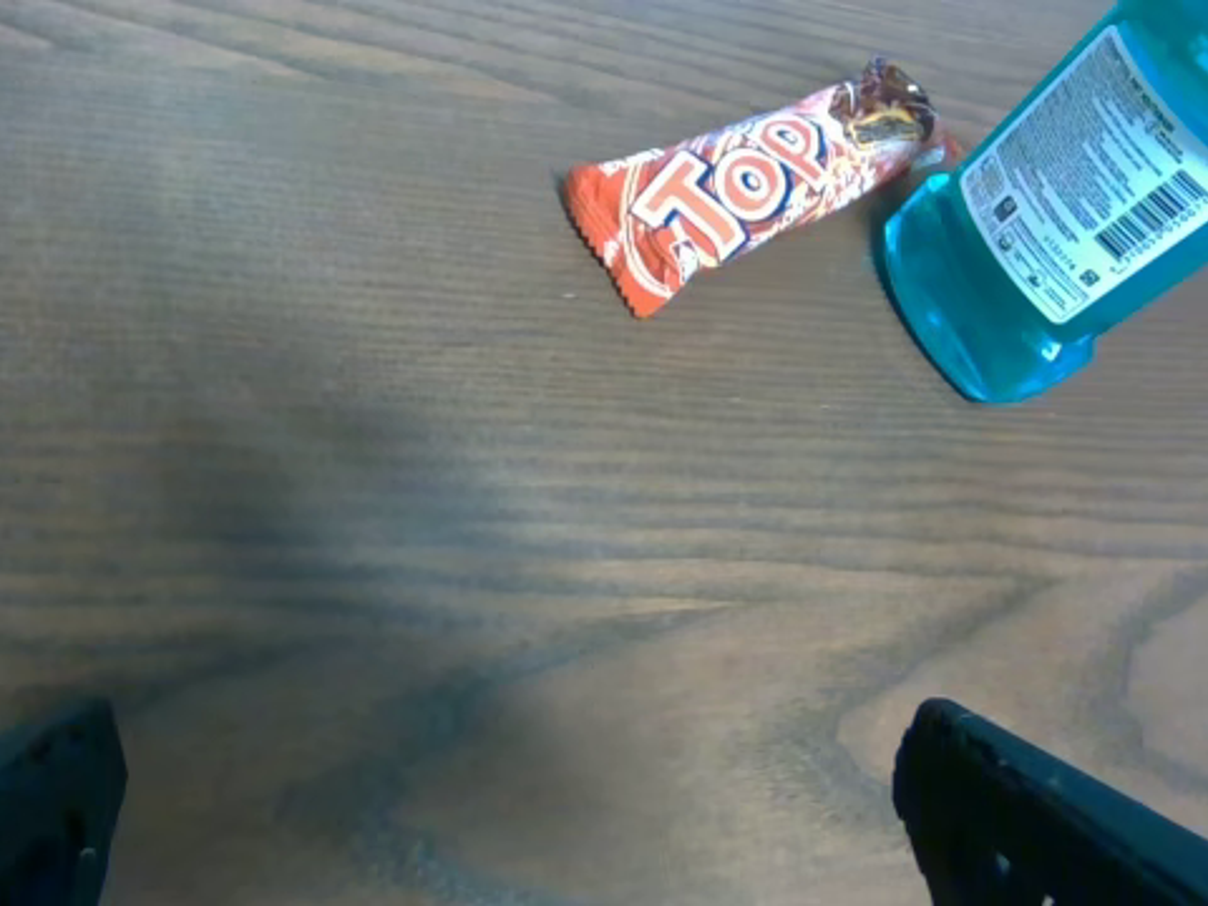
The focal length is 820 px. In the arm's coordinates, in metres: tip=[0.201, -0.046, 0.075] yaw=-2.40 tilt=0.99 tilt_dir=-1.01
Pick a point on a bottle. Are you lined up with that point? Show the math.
Bottle: pixel (1138, 164)
Spot straight below the gripper: (387, 815)
Offset right in the image ≈ 0.169 m
Offset up in the image ≈ 0.149 m
Image right, in the arm's axes = (cos(yaw), sin(yaw)) = (cos(-2.40), sin(-2.40)) = (-0.737, -0.675)
Image up, in the arm's axes = (-sin(yaw), cos(yaw)) = (0.675, -0.737)
Move = offset right * image right + offset up * image up = 0.169 * (-0.737, -0.675) + 0.149 * (0.675, -0.737) = (-0.024, -0.224) m
Target = tip + move = (0.201, -0.046) + (-0.024, -0.224) = (0.177, -0.270) m
Length of the move = sqrt((-0.024)^2 + (-0.224)^2) = 0.225 m
Lined up (within 0.02 m)? 0.225 >= 0.02, so no
